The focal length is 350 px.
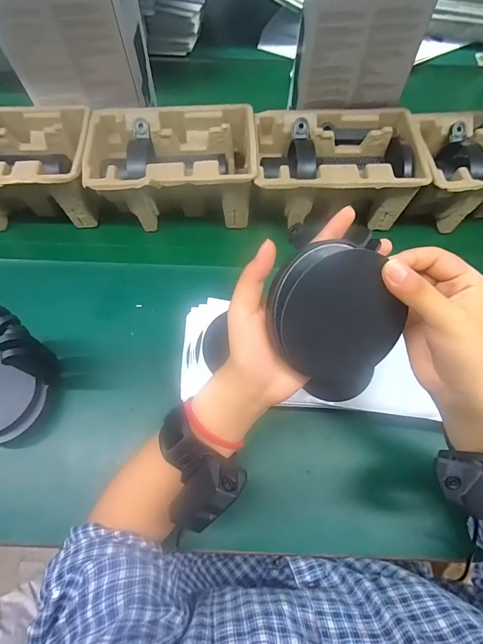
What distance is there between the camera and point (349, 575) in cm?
29.7

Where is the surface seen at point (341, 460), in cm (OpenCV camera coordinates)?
(11.9, 16.5, 41.5)

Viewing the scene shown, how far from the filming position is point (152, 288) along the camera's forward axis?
1.616 feet

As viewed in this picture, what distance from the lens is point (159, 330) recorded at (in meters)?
0.47

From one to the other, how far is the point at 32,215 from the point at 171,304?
281 mm

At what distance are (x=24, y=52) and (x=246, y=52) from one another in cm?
48.7

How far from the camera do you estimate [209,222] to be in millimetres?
555

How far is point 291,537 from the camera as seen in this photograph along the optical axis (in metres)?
0.39

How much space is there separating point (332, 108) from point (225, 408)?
1.535ft

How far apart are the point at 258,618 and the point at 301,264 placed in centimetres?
25.2

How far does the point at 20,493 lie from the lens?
371 mm

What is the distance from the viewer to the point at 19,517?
0.36 meters

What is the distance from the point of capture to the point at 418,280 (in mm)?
234

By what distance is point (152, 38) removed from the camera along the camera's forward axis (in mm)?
669

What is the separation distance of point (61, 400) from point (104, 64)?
0.44 meters

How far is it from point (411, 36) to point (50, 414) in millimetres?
631

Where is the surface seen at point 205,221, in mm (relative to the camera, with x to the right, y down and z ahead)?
(-57, -159, 555)

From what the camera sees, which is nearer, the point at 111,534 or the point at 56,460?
the point at 111,534

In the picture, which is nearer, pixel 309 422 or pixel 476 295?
pixel 476 295

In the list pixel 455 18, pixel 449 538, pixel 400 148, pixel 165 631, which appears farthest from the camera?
pixel 455 18

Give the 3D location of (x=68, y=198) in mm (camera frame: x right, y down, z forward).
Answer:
(-237, -169, 476)

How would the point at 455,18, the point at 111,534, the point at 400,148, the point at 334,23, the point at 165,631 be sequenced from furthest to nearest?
the point at 455,18, the point at 400,148, the point at 334,23, the point at 111,534, the point at 165,631

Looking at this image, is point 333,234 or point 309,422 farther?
point 309,422
